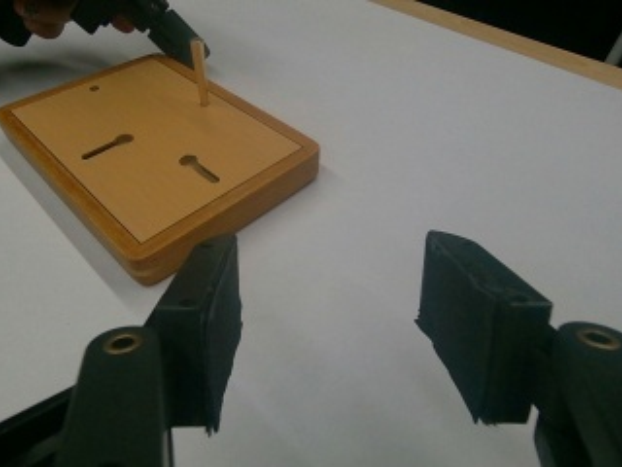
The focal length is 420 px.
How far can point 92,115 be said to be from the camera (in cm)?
25.2

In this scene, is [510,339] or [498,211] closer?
[510,339]

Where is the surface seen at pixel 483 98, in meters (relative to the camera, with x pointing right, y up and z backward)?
(0.134, 0.106, -0.335)

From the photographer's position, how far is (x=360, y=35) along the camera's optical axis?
0.398m

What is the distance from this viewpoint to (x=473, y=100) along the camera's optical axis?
1.090 feet

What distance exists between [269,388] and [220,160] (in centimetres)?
12.3

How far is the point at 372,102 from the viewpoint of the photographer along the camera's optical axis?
320 mm

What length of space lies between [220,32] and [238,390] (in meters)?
0.335

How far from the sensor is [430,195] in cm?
25.3

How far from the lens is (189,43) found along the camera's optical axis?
0.981 ft

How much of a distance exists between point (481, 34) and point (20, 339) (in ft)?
1.511

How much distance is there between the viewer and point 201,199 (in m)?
0.208

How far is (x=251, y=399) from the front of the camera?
16.5cm

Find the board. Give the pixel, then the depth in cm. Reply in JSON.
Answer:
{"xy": [164, 166], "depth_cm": 22.4}

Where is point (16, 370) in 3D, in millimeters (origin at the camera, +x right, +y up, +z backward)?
(-118, -55, -164)

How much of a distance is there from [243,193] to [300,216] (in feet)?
0.118
